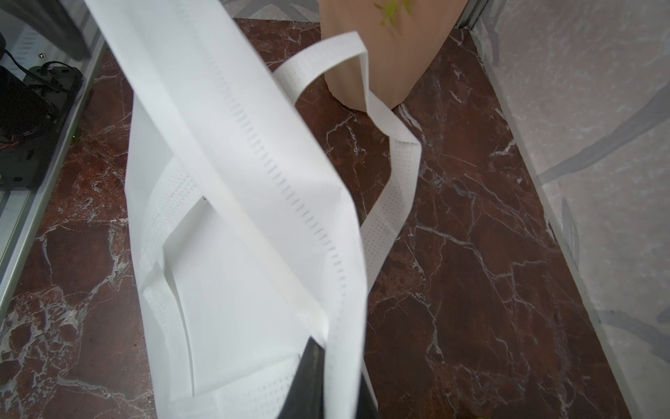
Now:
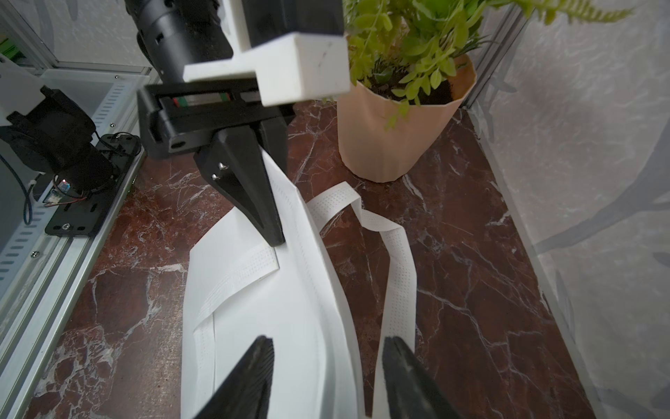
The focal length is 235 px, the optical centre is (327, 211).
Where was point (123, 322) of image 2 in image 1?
[85, 281]
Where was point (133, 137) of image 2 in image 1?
[71, 69]
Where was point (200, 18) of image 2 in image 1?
moved
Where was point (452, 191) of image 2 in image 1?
[453, 121]
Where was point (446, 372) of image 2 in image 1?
[449, 306]
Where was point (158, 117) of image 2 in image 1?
moved
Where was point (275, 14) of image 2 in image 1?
moved
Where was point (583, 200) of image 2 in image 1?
[602, 116]
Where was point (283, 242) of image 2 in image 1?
moved
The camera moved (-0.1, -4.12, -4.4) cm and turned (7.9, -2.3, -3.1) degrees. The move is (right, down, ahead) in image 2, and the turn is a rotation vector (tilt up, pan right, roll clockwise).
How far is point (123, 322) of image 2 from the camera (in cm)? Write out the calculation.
In image 1: (85, 281)
Lens distortion: small, but non-square pixels can throw off triangulation
Depth by eye ≈ 32.0 cm
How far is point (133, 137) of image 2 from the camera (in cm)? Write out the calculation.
In image 1: (71, 69)
Lens distortion: small, but non-square pixels can throw off triangulation
Depth by eye ≈ 45.5 cm
